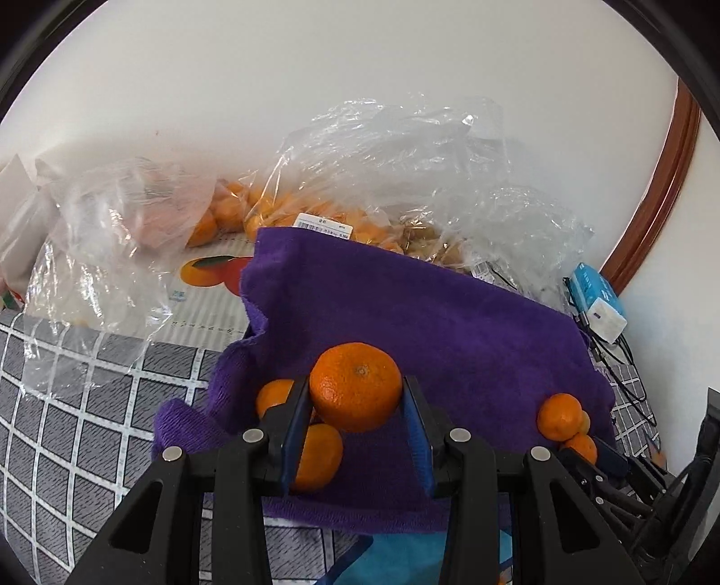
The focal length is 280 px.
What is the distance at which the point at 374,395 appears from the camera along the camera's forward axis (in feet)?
0.337

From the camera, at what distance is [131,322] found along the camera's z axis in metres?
0.149

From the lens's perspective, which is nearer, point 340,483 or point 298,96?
point 340,483

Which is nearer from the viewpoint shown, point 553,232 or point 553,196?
point 553,232

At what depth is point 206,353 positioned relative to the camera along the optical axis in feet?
0.542

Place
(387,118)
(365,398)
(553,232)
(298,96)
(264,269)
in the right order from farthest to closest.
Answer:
1. (553,232)
2. (298,96)
3. (387,118)
4. (264,269)
5. (365,398)

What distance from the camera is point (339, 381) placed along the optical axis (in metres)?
0.103

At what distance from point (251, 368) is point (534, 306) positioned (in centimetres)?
27.7

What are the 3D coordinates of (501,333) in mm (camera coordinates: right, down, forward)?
(148, 21, 253)

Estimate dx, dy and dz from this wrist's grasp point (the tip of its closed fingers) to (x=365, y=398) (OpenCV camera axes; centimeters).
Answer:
(0.4, -0.2, -2.9)

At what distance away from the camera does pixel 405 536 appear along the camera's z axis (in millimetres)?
120

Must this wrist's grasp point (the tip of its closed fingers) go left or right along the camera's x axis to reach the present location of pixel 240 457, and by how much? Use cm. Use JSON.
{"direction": "left", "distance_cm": 3.2}

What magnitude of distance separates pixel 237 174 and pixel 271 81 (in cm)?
12.5

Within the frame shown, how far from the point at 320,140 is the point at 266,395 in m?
0.243

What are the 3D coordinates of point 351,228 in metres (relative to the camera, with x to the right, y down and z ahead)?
(-0.004, -0.079, 0.252)

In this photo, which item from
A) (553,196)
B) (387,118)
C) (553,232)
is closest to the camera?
(387,118)

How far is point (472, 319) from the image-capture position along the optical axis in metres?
0.253

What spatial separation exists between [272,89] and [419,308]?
0.290 meters

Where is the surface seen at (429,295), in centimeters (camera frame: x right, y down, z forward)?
(6.7, -1.6, 24.6)

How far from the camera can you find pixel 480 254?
273 mm

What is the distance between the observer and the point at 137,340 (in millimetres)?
147

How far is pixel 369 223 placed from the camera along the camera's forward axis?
269 mm

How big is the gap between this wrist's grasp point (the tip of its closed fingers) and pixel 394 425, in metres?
0.057

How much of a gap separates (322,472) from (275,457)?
6.0 centimetres

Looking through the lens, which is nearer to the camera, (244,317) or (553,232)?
(244,317)

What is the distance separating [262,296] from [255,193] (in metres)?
0.145

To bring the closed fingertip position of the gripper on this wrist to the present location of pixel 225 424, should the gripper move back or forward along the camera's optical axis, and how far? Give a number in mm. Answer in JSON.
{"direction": "back", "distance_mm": 19}
